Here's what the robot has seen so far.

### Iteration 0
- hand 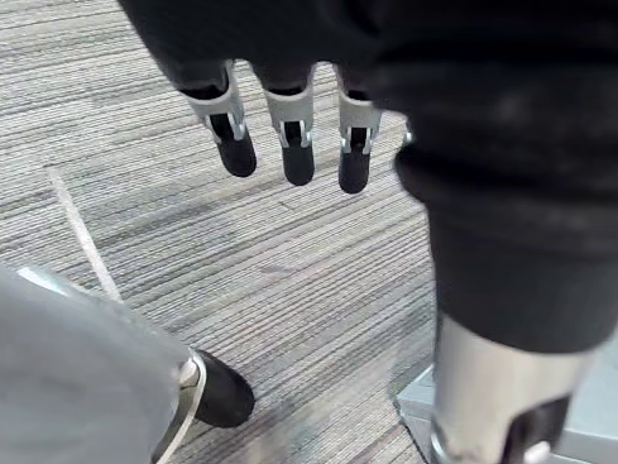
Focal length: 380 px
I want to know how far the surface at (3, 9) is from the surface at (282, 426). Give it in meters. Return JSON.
{"estimate_m": 0.646}
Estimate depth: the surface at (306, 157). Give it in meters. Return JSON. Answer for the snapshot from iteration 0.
{"estimate_m": 0.182}

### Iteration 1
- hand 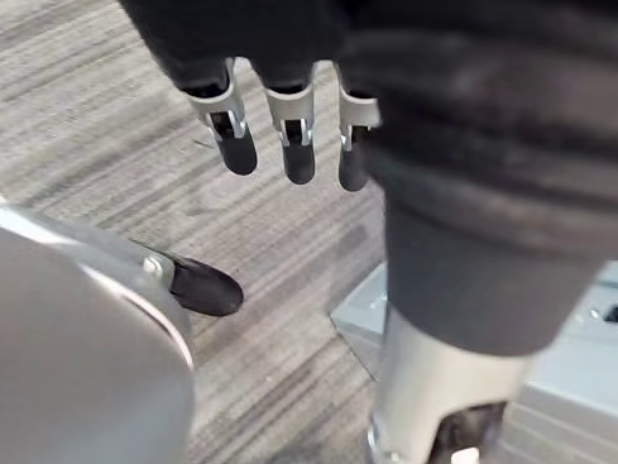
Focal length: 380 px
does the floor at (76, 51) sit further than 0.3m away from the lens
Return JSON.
{"estimate": true}
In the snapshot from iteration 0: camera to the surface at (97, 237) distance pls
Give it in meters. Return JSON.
{"estimate_m": 0.490}
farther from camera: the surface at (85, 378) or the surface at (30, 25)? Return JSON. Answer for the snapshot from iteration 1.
{"estimate": "surface at (30, 25)"}
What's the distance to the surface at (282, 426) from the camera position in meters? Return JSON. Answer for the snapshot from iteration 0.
{"estimate_m": 0.484}
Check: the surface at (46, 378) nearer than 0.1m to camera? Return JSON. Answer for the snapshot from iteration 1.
{"estimate": false}
